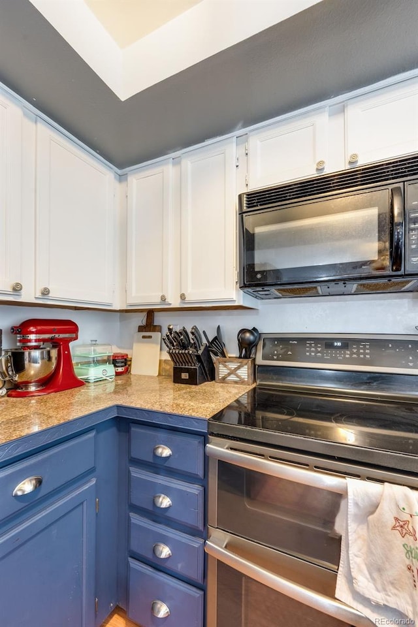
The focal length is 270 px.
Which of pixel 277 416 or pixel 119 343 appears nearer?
pixel 277 416

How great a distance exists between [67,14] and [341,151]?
1136 millimetres

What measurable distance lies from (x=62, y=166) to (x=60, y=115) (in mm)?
218

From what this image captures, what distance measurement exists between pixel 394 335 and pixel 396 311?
0.12 m

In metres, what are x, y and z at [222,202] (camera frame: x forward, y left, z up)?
(1.39, -0.07, 0.57)

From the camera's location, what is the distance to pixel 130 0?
1.05m

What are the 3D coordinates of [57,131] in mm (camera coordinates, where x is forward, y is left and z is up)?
(1340, 742, 892)

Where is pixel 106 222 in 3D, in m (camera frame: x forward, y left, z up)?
(1.63, 0.61, 0.54)

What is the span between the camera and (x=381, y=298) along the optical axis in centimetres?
129

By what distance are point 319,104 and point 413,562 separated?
1604mm

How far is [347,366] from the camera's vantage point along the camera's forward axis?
127cm

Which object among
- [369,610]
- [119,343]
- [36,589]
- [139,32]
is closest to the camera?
[369,610]

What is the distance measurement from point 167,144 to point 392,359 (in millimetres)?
1560

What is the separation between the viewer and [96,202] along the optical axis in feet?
5.12

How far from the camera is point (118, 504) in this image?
3.68ft

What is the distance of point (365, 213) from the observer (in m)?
1.04

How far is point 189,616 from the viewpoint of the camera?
3.16ft

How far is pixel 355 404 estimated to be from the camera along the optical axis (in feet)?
3.72

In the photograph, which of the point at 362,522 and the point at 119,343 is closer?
the point at 362,522

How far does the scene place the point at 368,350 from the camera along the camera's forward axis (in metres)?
1.25

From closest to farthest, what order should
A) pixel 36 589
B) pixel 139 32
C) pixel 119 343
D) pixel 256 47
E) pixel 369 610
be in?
pixel 369 610 < pixel 36 589 < pixel 256 47 < pixel 139 32 < pixel 119 343

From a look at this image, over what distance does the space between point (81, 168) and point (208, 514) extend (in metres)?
1.71

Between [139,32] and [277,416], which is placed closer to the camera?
[277,416]
